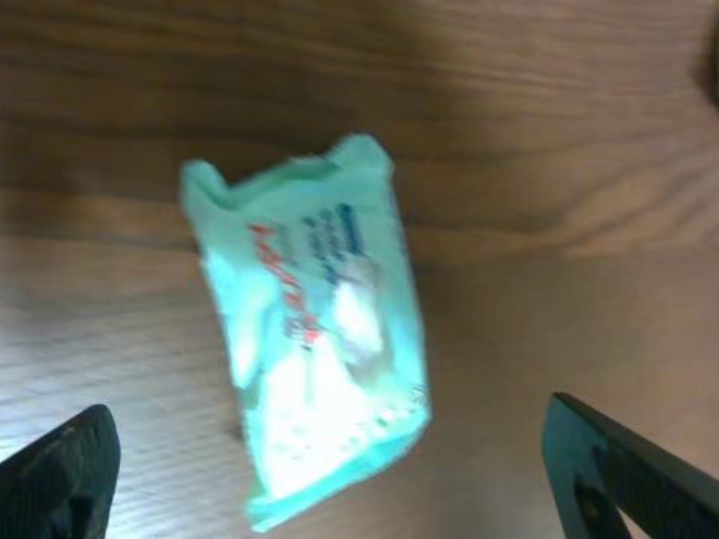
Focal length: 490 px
[request] Is it the case that the spot at (604, 216) lies farther from the camera than the spot at (138, 265)?
[reply] Yes.
[request] What's the depth of the spot at (427, 283) in this frame?
[reply] 0.215 m.
[request] What's the depth to the spot at (495, 412)?
[reply] 0.243 m.
[request] what is distance of the spot at (297, 375) to the camera
[reply] 0.149 m.
